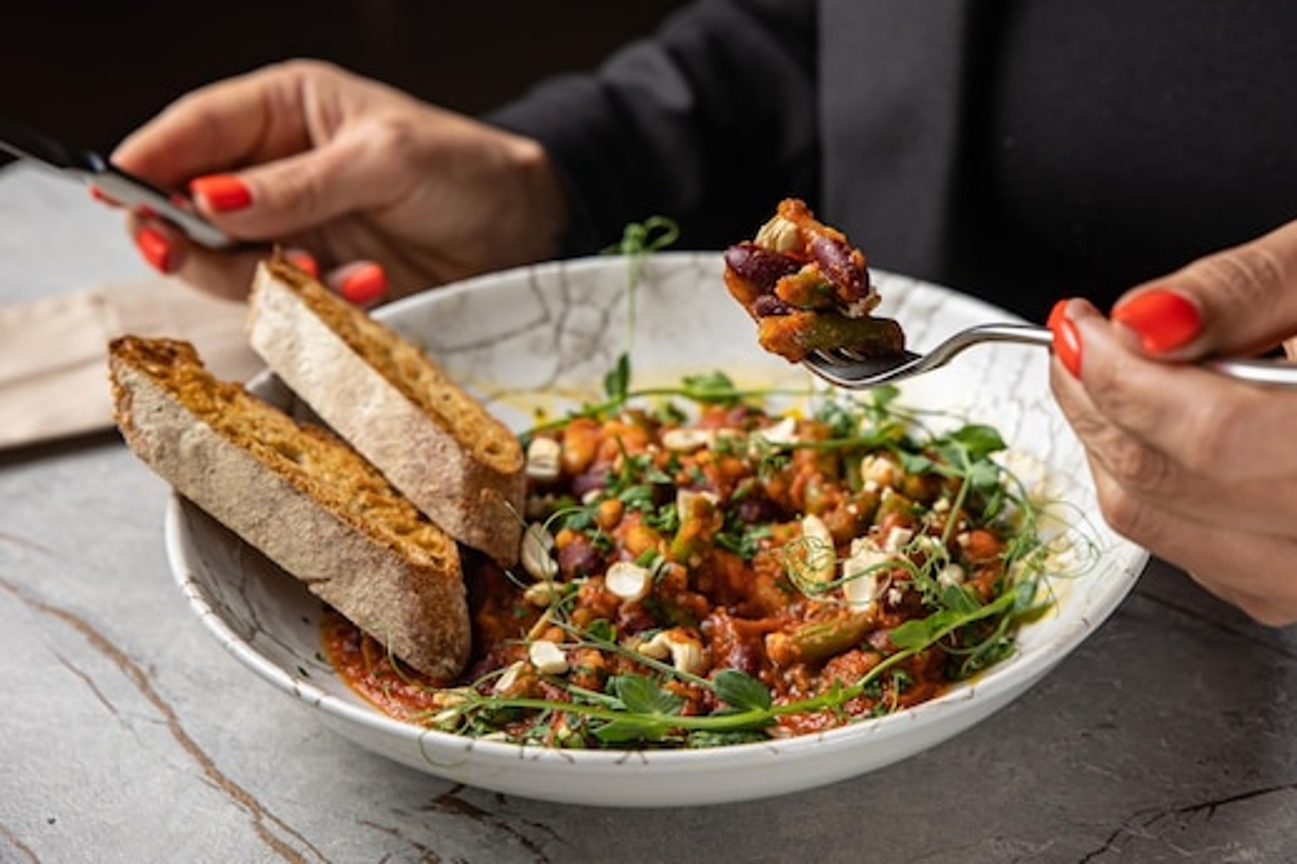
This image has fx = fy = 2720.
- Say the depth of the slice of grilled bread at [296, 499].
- I'd estimate 675 mm.
